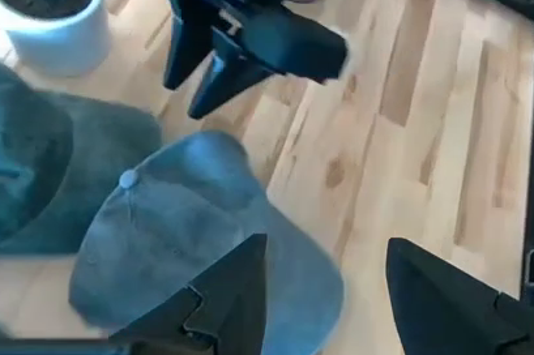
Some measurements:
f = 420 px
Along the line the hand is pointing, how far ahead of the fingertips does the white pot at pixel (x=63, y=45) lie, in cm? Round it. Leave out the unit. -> 31
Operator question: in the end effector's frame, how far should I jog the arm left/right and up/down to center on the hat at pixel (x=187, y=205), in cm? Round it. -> left: 11, then down: 8
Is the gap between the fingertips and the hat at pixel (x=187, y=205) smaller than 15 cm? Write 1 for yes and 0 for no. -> 0
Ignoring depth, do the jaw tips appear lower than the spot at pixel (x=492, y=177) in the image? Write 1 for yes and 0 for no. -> 1
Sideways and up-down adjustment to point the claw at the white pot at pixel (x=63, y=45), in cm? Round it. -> left: 23, then up: 5
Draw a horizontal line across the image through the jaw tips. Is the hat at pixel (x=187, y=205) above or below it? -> above
